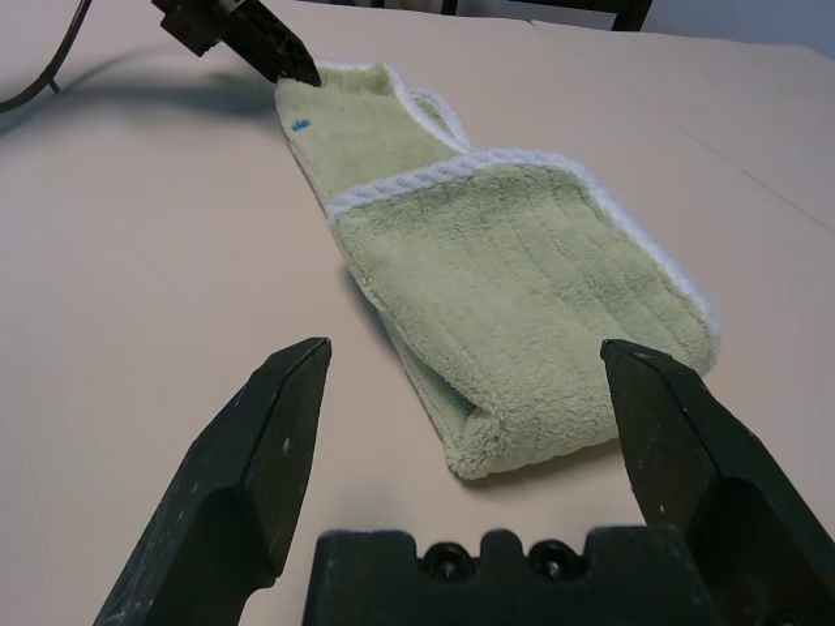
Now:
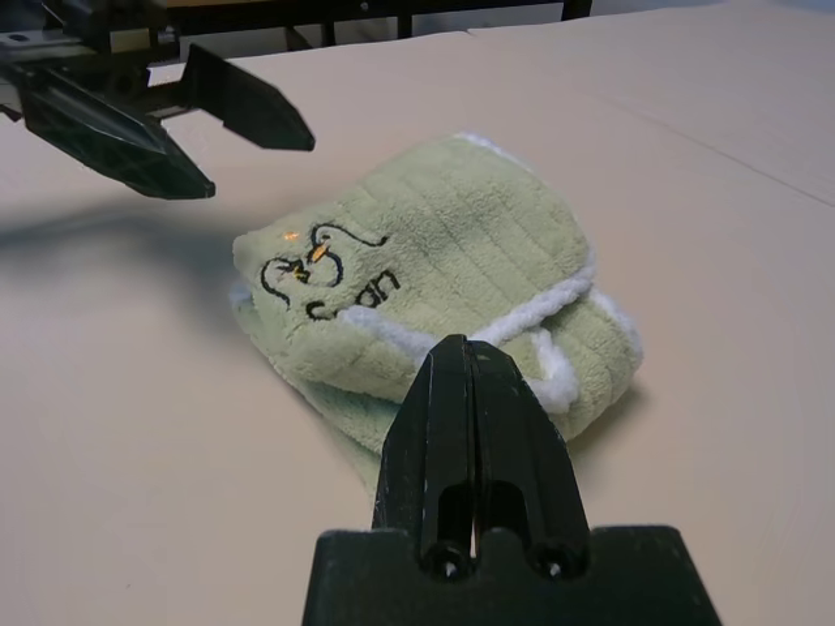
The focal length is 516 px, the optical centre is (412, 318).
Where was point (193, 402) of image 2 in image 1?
[239, 335]
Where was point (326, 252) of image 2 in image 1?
moved
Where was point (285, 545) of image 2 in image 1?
[329, 490]
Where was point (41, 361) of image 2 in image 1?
[81, 269]
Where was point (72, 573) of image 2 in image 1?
[113, 484]
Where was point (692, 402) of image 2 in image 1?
hidden
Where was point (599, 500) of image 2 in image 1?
hidden
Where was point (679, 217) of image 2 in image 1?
[721, 234]
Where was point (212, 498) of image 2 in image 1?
hidden
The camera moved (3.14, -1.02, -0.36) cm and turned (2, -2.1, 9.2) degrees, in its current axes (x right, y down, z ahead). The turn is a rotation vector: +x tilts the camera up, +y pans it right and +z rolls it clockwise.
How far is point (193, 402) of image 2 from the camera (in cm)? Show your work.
Match in image 1: (239, 335)
Lens distortion: small
With the camera's turn undone = (239, 335) rotated by (-2, 2.1, -9.2) degrees = (266, 378)
Disparity in x = 266 − 193 = 73 px
Pixels from centre = 266 − 412 = -146 px
Depth = (focal length × move right − pixels from centre × move ahead) / disparity = (516 × 3.14 − (-146) × (-0.36)) / 73 = (1620.24 − 52.56) / 73 = 1567.68 / 73 = 21.5 cm
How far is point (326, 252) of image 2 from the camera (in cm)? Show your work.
Match in image 1: it moved, so can't triangulate
Estimated depth ≈ 20.3 cm
